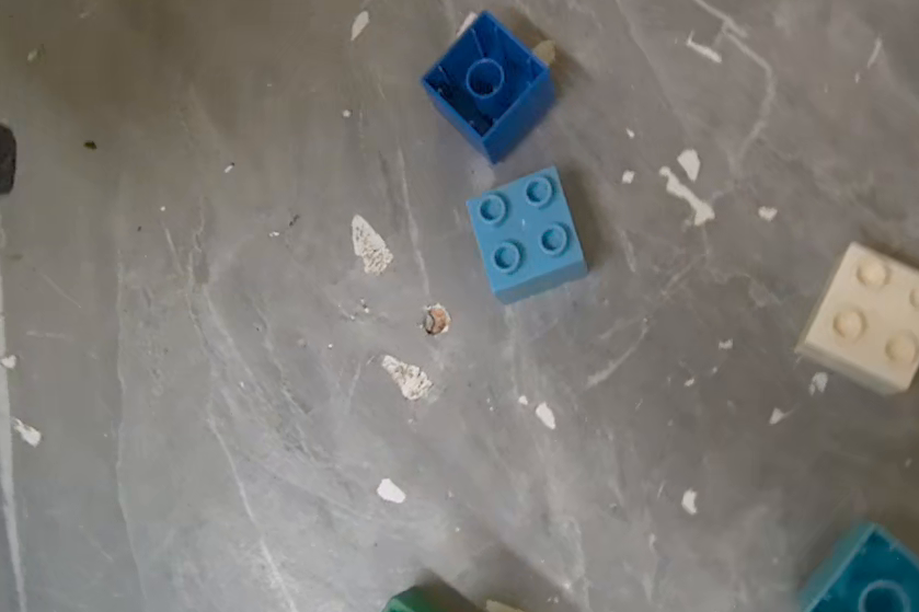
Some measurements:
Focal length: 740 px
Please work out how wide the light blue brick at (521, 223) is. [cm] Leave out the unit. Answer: 3.1
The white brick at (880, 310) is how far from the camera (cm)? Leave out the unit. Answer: 22.1
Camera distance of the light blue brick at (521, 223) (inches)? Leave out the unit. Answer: 9.6
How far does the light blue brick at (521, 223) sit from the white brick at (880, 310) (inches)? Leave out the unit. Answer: 4.4
